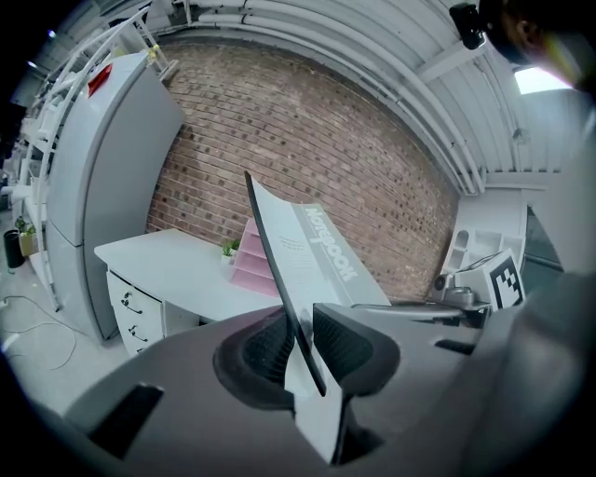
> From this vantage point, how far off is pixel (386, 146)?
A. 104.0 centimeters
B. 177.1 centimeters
A
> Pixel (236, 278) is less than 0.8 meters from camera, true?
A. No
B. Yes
B
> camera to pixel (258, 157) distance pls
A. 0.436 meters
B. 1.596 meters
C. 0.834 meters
C
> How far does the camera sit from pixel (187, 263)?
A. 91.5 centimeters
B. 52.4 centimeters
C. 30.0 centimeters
B
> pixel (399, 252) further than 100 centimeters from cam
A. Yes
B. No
A
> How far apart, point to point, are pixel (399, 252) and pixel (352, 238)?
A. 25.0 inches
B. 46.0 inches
A
